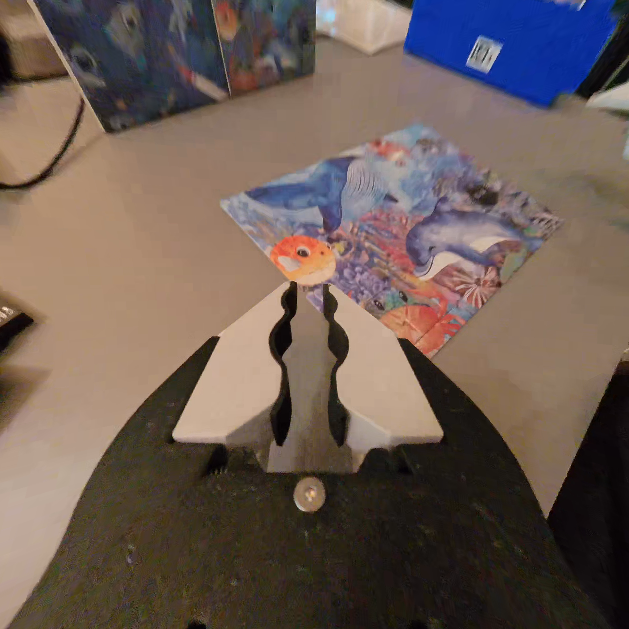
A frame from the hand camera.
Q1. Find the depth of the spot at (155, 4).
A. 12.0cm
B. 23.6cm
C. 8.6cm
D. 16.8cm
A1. B

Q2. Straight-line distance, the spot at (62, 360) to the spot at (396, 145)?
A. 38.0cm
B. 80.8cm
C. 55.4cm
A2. A

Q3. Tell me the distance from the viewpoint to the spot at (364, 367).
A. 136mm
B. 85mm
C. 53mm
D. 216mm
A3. B

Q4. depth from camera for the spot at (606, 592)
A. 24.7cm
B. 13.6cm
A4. B

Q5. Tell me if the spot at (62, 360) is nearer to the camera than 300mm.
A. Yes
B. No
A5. A

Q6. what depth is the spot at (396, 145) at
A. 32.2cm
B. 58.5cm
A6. A

